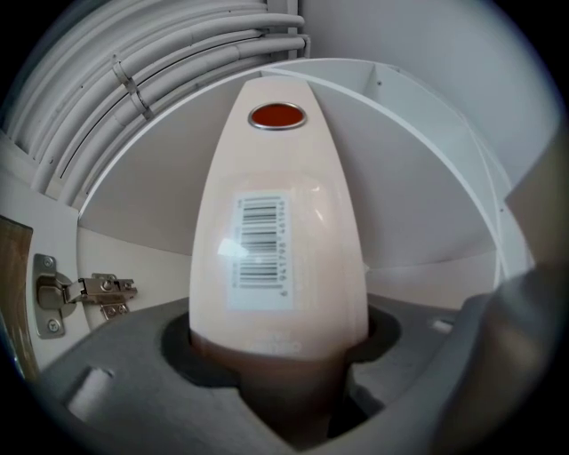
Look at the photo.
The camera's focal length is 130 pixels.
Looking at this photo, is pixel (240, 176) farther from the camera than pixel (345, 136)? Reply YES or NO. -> NO
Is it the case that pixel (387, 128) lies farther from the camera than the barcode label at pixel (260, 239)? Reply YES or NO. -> YES
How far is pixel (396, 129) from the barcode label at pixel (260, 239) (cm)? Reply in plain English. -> The 3D distance between pixel (396, 129) and the barcode label at pixel (260, 239) comes to 15.3 cm.
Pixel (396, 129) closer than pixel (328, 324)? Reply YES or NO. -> NO
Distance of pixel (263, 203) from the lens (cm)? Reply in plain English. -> Pixel (263, 203) appears at a camera distance of 8.0 cm.
